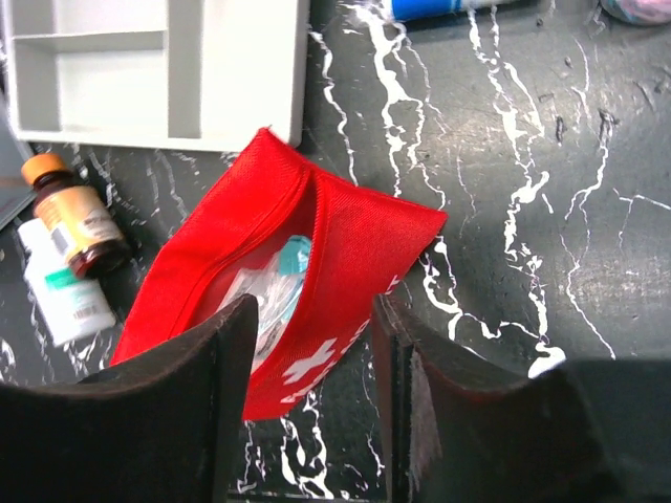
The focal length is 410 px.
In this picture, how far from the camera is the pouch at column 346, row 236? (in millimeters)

188 mm

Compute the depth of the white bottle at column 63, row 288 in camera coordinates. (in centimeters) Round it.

31 cm

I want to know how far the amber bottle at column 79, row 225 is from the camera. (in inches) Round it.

12 in

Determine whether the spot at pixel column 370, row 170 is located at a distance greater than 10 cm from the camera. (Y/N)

Y

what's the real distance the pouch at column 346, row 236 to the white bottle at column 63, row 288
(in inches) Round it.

10 in

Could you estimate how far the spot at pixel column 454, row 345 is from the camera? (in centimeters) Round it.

9 cm

